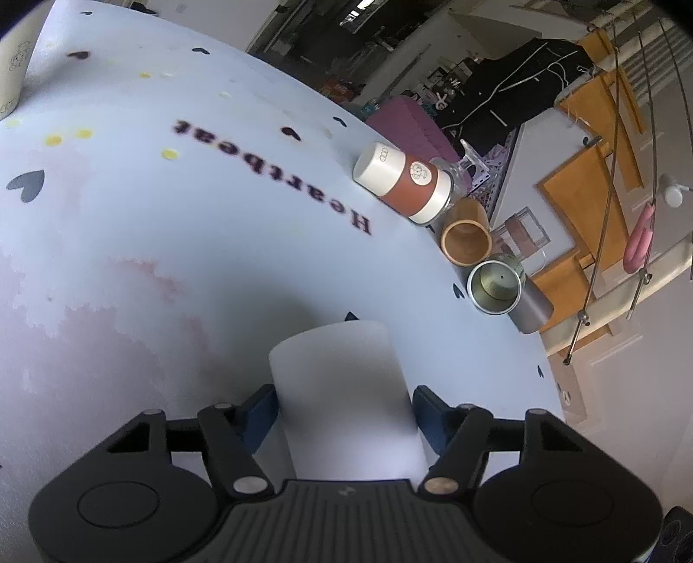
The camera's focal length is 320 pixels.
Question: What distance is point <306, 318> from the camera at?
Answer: 205 millimeters

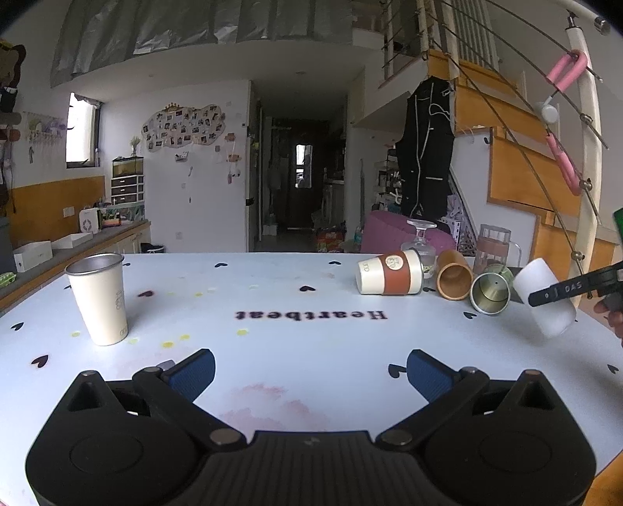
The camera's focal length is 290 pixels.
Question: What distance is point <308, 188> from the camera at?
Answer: 4420 millimeters

